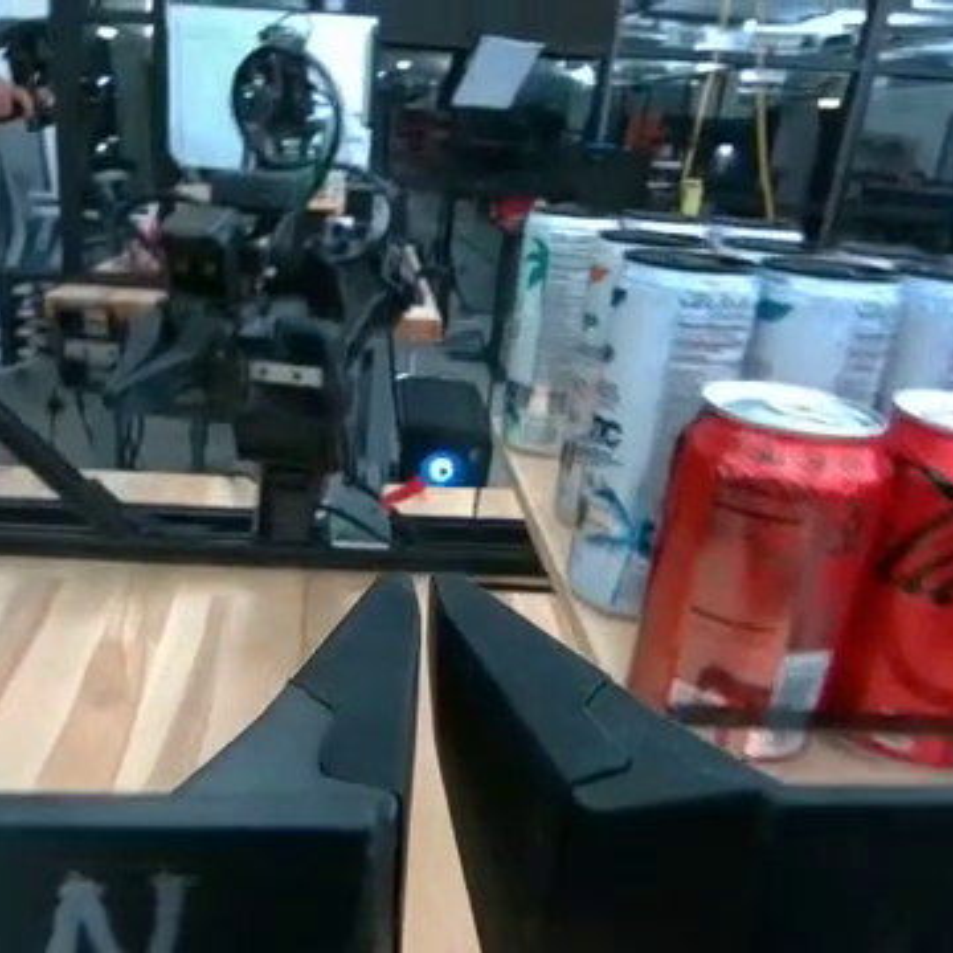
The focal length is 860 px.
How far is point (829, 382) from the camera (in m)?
0.337
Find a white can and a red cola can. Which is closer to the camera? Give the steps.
White can: at (562, 228), depth: about 51.7 cm
Red cola can: at (779, 467), depth: about 25.5 cm
Comparison: 25.5 < 51.7
Answer: red cola can
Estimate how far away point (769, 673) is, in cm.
27.9
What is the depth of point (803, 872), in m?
0.036
